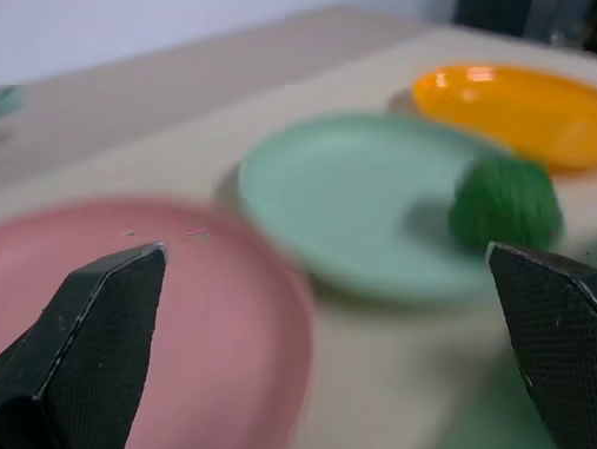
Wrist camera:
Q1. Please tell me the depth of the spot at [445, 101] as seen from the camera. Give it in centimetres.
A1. 44.7 cm

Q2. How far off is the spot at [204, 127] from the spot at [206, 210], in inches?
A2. 5.7 in

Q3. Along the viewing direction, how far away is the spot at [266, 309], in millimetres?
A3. 222 mm

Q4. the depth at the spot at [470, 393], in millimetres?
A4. 198 mm

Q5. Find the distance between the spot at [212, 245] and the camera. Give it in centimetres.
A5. 25.6 cm

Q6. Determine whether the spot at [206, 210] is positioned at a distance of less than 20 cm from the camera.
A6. no

